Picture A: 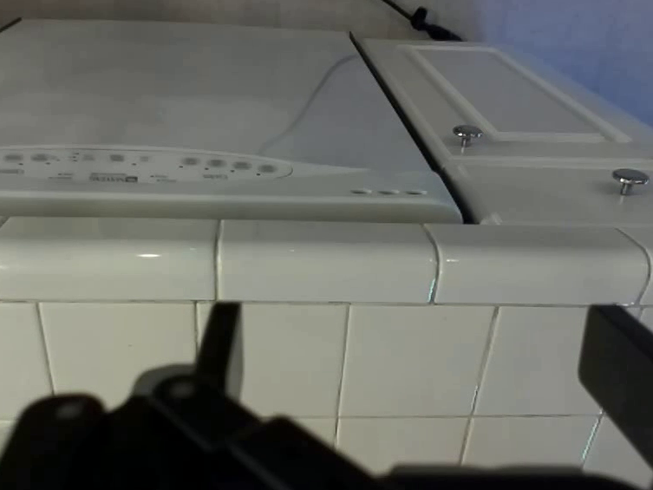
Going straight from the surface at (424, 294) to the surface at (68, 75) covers fifty-seven centimetres.
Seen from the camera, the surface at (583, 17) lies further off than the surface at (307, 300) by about seventy-eight centimetres.
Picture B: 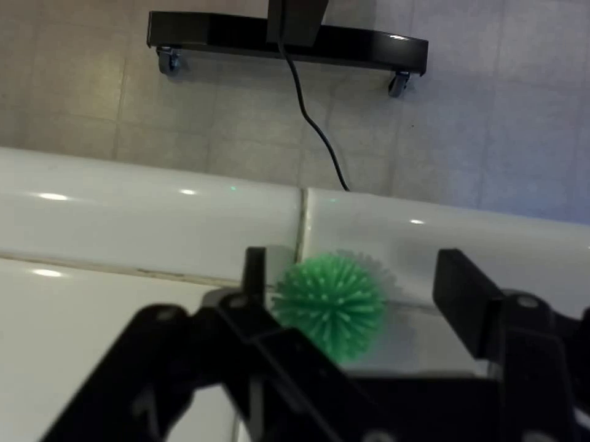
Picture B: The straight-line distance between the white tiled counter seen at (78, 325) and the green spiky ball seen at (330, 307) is ten centimetres.
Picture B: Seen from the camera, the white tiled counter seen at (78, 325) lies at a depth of seventeen centimetres.
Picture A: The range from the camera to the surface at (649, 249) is forty-eight centimetres.
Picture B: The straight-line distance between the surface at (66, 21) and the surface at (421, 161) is ninety centimetres.
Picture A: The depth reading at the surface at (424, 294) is forty-seven centimetres.
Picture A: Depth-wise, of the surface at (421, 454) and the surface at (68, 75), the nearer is the surface at (421, 454).
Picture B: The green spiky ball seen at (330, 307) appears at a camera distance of fifteen centimetres.
